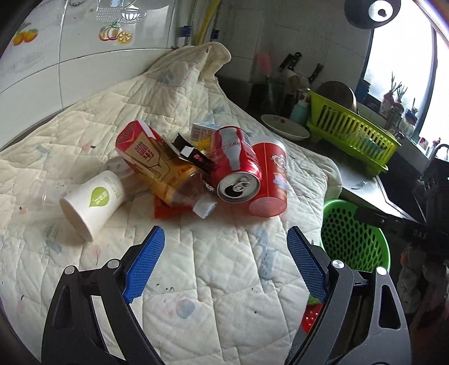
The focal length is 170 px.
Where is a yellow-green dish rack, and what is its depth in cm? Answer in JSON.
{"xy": [348, 131], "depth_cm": 48.8}
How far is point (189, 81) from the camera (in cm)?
37.9
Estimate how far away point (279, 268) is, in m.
0.199
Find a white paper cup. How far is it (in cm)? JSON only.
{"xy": [87, 207], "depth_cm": 14.6}
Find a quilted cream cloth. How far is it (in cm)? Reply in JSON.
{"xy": [225, 295], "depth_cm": 16.4}
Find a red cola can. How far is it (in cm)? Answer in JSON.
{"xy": [236, 176], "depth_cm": 20.3}
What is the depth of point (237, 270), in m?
0.190
